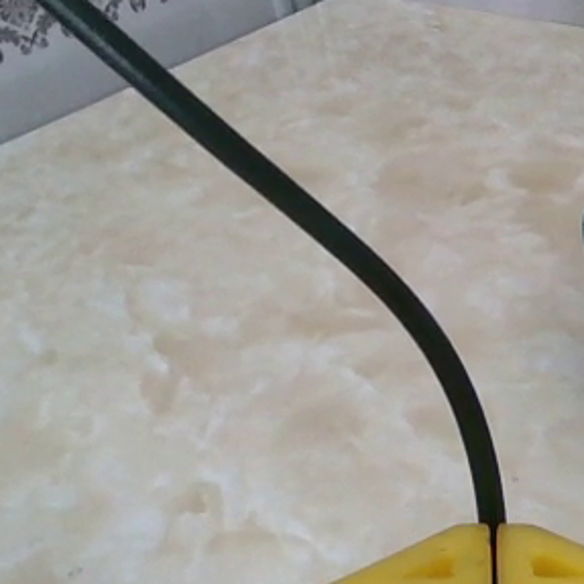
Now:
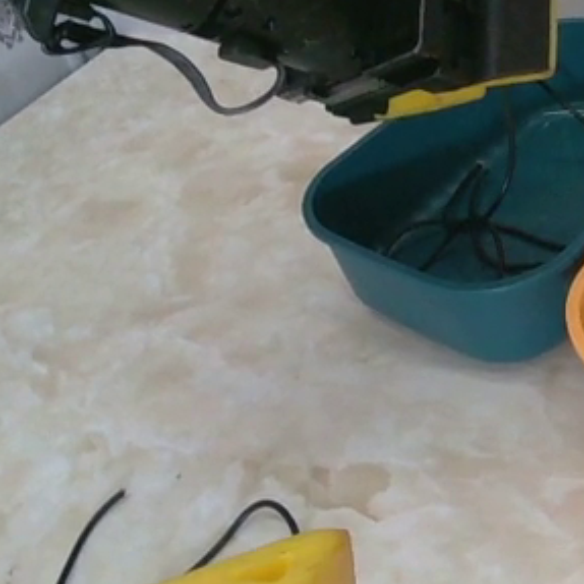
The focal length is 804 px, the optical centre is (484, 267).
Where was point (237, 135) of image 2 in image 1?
[458, 119]
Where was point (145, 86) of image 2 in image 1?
[356, 46]
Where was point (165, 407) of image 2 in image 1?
[313, 473]
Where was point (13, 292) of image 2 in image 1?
[153, 252]
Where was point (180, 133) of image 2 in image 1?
[389, 104]
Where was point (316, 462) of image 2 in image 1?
out of view
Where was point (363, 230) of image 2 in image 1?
out of view
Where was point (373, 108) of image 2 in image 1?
moved
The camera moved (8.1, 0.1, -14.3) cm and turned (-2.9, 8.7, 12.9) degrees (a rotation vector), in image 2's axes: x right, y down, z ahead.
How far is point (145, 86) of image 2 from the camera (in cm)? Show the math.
In image 1: (356, 46)
Lens distortion: small
With the camera's turn undone = (356, 46) rotated by (2.9, -8.7, -12.9) degrees = (170, 42)
Disparity in y = 42 - 86 = -44 px
Pixels from centre = 42 - 267 = -225 px
Depth = (focal length * move down - pixels from centre * move ahead) / disparity = (804 * 0.1 - (-225) * (-14.3)) / (-44) = (80.4 - 3217.5) / (-44) = -3137.1 / (-44) = 71.3 cm
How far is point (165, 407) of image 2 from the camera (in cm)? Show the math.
In image 1: (313, 473)
Lens distortion: small
With the camera's turn undone = (313, 473) rotated by (2.9, -8.7, -12.9) degrees = (233, 485)
Disparity in y = 485 - 407 = 78 px
Pixels from centre = 485 - 267 = 218 px
Depth = (focal length * move down - pixels from centre * move ahead) / disparity = (804 * 0.1 - 218 * (-14.3)) / 78 = (80.4 - (-3117.4)) / 78 = 3197.8 / 78 = 41.0 cm
